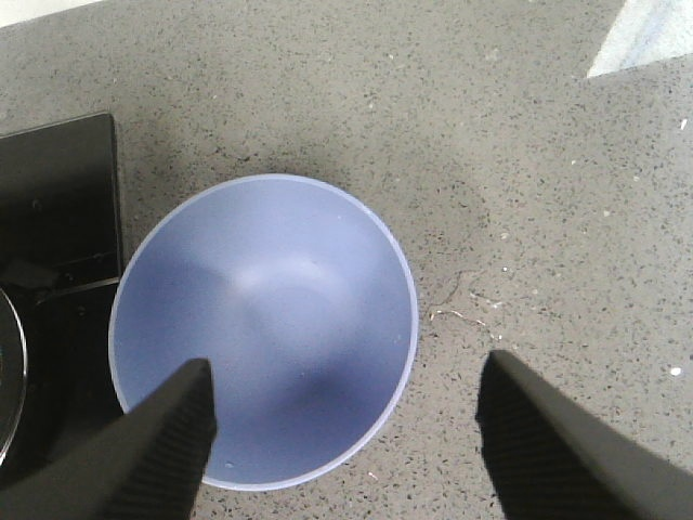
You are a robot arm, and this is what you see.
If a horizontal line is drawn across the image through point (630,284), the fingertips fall below it.
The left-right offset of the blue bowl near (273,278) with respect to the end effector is 2 inches left.
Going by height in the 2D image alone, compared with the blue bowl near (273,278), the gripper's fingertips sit lower.
